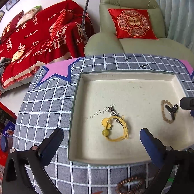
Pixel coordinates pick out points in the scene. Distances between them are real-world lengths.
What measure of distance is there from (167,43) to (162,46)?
0.536ft

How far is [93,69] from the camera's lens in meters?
0.295

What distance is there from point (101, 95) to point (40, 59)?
2.711 feet

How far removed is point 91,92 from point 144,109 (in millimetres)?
140

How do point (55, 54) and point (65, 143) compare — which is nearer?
point (65, 143)

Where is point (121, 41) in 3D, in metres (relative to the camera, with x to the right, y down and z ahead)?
(0.193, -0.460, 0.641)

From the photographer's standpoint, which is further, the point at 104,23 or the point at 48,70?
the point at 104,23

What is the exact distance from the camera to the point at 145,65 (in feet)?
0.914

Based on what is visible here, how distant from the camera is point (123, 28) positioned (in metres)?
0.622

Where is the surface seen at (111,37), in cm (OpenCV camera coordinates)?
(10.4, -45.8, 59.9)

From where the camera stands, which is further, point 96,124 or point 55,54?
point 55,54

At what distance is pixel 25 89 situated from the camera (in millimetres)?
1113

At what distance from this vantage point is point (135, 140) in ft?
0.522

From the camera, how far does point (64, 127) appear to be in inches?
7.84

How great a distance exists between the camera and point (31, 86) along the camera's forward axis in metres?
0.303

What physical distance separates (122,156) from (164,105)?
161 millimetres

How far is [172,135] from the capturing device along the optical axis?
144 millimetres
